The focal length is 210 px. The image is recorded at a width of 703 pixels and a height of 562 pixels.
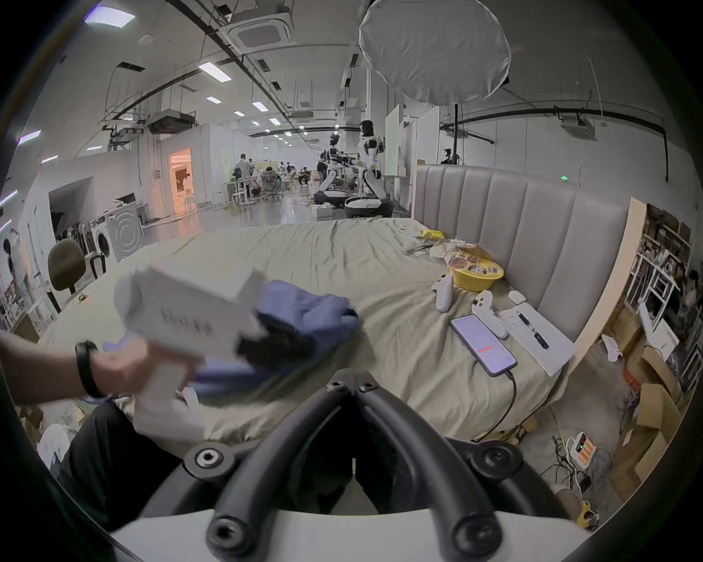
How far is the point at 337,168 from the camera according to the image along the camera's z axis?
11.938 ft

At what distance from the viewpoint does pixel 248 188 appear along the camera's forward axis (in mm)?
5345

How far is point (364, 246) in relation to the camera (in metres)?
0.81

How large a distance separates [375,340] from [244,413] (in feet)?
0.86

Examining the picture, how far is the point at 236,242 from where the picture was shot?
0.89 m

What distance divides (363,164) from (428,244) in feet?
7.67

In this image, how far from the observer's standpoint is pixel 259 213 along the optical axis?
13.889 feet

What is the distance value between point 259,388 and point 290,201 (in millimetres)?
5754

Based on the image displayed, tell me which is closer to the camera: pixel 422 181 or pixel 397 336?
pixel 397 336

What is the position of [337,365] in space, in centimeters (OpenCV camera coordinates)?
(-2.3, 14.2, 33.3)

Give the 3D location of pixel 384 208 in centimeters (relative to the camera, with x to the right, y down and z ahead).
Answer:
(48.6, -105.6, 291.5)

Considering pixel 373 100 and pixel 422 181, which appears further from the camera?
pixel 373 100

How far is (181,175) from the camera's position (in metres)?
4.97

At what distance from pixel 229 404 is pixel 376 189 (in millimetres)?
3141

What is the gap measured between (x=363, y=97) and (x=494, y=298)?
25.373 ft

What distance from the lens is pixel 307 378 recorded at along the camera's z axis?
0.31 metres

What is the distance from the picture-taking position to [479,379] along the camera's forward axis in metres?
0.29

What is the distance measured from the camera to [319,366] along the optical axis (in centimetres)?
33.0

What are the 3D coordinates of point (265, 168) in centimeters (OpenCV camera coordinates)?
(-271.5, -354.3, 563.0)

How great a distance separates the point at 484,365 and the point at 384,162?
416.3cm

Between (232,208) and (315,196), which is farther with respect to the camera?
(232,208)

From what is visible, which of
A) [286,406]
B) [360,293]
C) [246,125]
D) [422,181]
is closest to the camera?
[286,406]

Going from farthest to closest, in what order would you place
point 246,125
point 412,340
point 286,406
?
point 246,125
point 412,340
point 286,406
